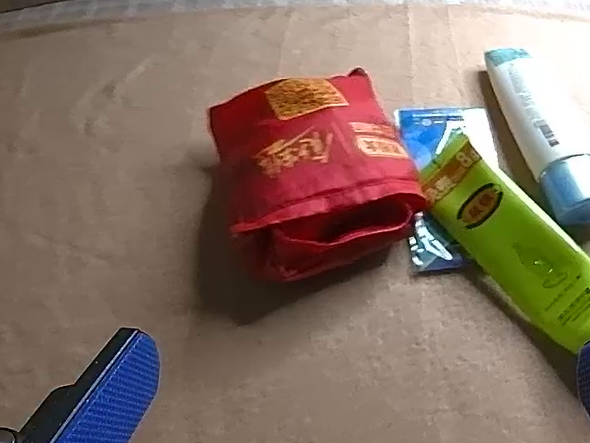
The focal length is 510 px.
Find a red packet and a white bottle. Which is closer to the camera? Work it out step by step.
Red packet: pixel (318, 170), depth ≈ 24.9 cm
White bottle: pixel (556, 144), depth ≈ 28.1 cm
Compare the depths: 24.9 < 28.1
Answer: red packet
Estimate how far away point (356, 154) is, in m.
0.26
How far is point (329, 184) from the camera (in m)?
0.25
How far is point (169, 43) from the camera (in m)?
0.38
